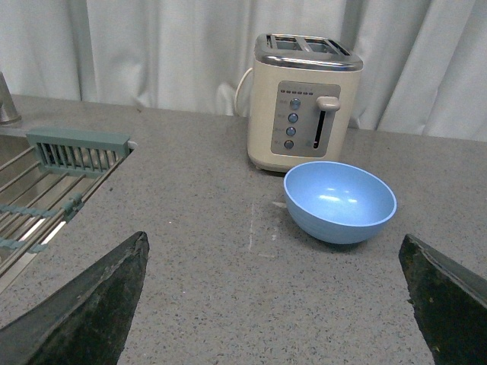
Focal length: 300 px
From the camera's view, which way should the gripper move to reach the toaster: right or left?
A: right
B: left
A
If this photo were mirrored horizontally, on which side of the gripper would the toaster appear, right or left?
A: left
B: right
A
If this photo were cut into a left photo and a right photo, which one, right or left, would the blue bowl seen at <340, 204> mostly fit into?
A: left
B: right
B
